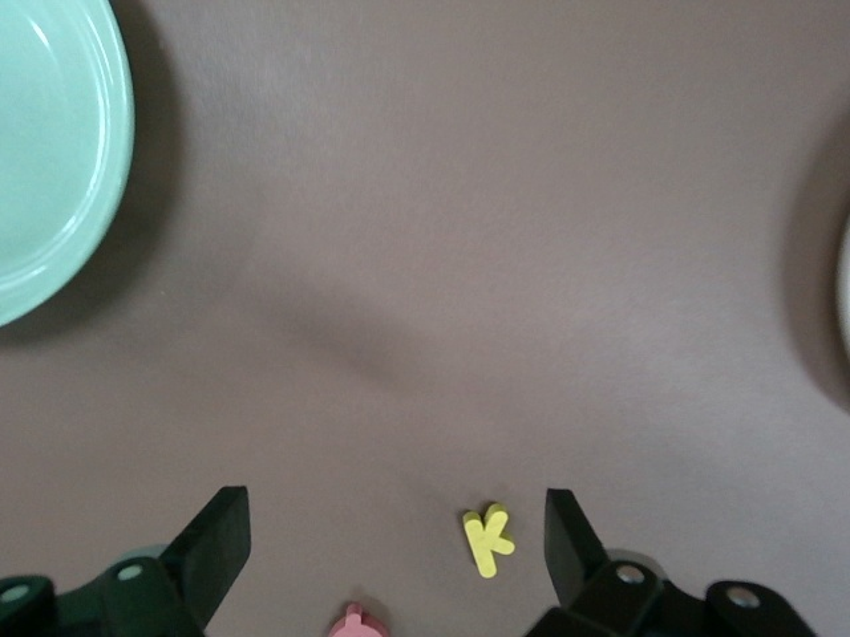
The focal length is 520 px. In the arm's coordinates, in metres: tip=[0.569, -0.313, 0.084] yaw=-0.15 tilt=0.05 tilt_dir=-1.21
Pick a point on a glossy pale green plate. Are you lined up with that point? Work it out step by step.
Glossy pale green plate: pixel (67, 89)
Where the gripper would land: (403, 426)
Gap right in the image ≈ -0.141 m
Gap up in the image ≈ 0.156 m
Image right, in the arm's axes = (cos(yaw), sin(yaw)) = (cos(-0.15), sin(-0.15)) = (0.989, -0.149)
Image up, in the arm's axes = (-sin(yaw), cos(yaw)) = (0.149, 0.989)
Move = gap right · image right + gap up · image up = -0.141 · (0.989, -0.149) + 0.156 · (0.149, 0.989) = (-0.116, 0.175) m
Target = tip + move = (0.569, -0.313) + (-0.116, 0.175) = (0.453, -0.138) m
Distance to move = √((-0.116)² + 0.175²) = 0.210 m
Lined up (within 0.02 m)? 0.210 ≥ 0.02, so no
